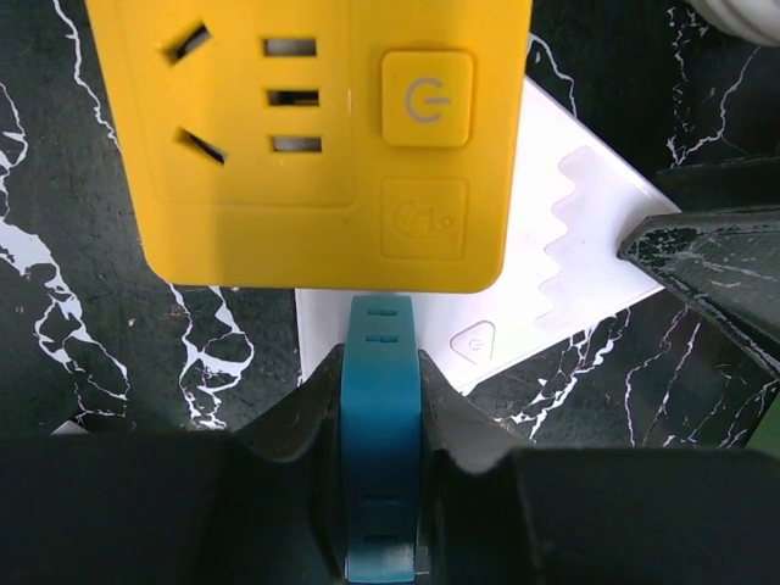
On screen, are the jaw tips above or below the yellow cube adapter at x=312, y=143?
below
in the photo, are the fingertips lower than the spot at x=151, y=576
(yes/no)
no
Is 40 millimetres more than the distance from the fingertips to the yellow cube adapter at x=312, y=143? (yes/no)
no
